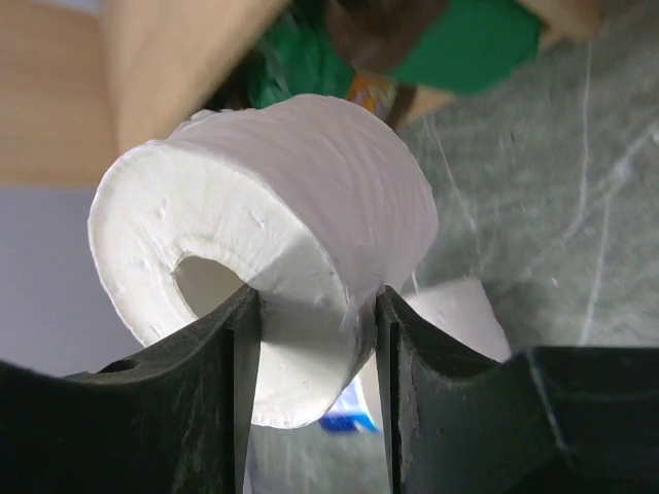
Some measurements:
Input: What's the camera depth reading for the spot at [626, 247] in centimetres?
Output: 32.7
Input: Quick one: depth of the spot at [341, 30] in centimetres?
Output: 27.9
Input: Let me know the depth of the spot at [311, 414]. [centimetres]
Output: 15.0
